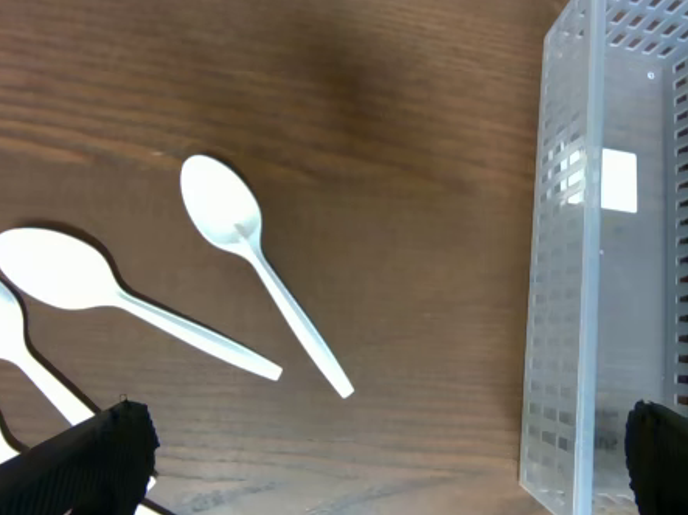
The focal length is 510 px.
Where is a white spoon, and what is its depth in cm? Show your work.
Position in the image: (219, 202)
Edge pixels: (189, 158), (347, 394)
Size in pixels = sqrt((347 - 189)^2 + (394 - 158)^2) = 284 px
Actual size ≈ 17.3 cm
Depth = focal length * actual size / size in pixels = 510 * 17.3 / 284 = 31.1 cm
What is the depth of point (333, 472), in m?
0.297
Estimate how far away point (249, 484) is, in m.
0.287
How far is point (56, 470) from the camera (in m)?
0.069
